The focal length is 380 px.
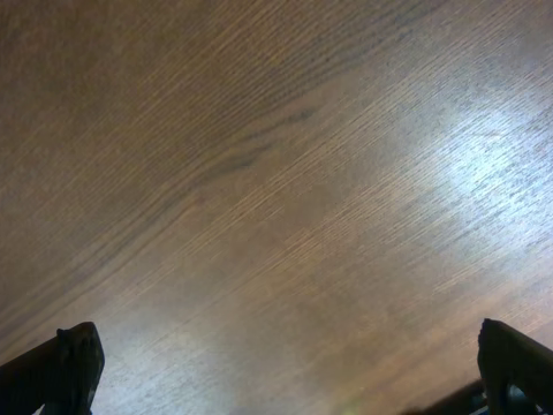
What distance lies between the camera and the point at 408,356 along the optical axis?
0.343m

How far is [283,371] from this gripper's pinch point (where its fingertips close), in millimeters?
275

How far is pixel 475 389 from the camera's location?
36.7 centimetres

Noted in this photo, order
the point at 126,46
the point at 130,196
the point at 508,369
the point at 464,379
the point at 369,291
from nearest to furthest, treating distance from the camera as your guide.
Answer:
the point at 508,369
the point at 126,46
the point at 130,196
the point at 369,291
the point at 464,379

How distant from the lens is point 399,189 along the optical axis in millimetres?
271

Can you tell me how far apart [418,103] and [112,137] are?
0.203 metres

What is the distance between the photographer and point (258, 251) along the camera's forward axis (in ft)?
0.945

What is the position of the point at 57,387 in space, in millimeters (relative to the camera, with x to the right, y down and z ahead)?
(-46, 38, 79)

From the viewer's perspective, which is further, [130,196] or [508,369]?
[130,196]

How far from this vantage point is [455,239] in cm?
29.1

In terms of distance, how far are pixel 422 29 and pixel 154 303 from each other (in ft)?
0.908

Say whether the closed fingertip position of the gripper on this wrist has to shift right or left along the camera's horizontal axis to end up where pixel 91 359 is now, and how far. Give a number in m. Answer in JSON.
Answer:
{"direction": "left", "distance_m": 0.046}

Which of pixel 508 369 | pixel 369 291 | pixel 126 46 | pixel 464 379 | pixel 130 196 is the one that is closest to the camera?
pixel 508 369

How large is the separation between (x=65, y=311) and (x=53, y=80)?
0.182m

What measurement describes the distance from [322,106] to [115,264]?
193 mm

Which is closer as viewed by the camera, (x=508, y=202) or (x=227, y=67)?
(x=227, y=67)

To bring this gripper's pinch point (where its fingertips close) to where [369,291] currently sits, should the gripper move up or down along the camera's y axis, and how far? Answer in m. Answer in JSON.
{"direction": "down", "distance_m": 0.035}

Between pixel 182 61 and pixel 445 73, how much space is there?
0.166 meters

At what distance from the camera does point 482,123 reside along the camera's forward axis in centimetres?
25.3

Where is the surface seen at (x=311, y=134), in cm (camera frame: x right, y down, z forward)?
(2.4, -4.9, 25.1)

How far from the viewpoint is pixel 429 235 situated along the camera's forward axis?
0.946 feet

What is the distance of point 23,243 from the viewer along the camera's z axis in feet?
0.907

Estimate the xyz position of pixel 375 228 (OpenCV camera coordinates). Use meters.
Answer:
(0.075, 0.016, 0.284)

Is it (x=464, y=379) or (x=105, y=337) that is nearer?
(x=105, y=337)

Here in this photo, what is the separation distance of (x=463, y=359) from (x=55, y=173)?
0.378 meters

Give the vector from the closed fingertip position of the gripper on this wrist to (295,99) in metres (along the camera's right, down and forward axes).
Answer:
(0.011, -0.104, 0.146)

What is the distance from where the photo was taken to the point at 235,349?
32.9cm
